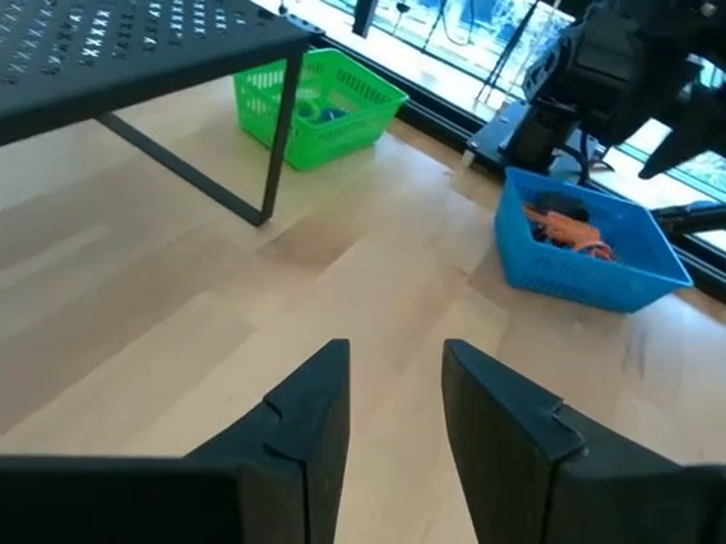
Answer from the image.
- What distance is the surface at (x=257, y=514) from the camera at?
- 3.8cm
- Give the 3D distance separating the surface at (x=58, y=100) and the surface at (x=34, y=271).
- 16.8cm
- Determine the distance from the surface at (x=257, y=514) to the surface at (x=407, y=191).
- 46.7cm
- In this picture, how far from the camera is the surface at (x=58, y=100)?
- 17.6cm
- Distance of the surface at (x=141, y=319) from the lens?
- 29.9cm
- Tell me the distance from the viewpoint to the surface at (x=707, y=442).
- 37.0cm
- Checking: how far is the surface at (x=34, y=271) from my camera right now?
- 30.0cm
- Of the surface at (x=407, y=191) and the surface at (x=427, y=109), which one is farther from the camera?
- the surface at (x=427, y=109)
